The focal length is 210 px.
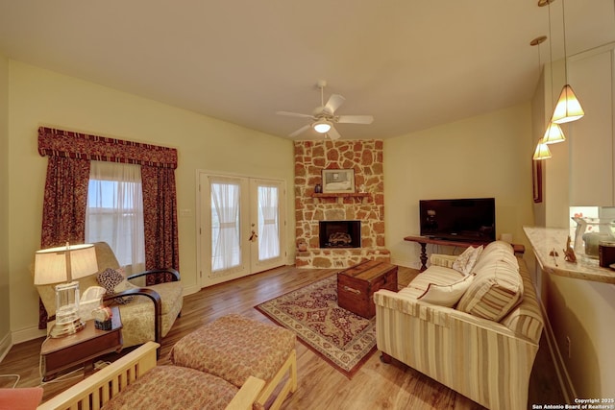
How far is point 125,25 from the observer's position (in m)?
1.77

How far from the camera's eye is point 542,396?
1.50 metres

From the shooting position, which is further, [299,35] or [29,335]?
[29,335]

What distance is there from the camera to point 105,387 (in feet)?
3.60

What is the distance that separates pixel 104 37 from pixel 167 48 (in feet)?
1.65

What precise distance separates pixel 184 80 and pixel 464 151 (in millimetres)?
4594

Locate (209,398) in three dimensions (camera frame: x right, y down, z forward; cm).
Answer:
(-49, 98, 107)

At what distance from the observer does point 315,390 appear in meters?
1.62

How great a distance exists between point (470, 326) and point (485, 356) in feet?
0.55

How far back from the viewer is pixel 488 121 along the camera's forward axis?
360 cm

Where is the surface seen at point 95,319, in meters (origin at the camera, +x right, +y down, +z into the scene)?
(-1.59, 0.86, 1.59)

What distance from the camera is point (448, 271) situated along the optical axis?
9.36 feet

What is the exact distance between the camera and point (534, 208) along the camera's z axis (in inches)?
124

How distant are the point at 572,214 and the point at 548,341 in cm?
133

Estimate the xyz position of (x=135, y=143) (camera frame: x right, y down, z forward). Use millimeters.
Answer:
(-2297, -819, 2818)

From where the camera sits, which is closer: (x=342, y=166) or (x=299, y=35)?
(x=299, y=35)

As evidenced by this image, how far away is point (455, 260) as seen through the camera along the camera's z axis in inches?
119

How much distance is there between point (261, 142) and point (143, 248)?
8.86 ft

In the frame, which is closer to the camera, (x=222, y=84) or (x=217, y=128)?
(x=222, y=84)

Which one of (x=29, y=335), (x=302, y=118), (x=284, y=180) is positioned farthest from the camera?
(x=284, y=180)

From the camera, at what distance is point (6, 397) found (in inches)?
29.7

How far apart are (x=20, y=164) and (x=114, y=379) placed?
256 centimetres

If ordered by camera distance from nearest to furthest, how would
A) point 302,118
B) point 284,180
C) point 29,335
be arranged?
point 29,335, point 302,118, point 284,180
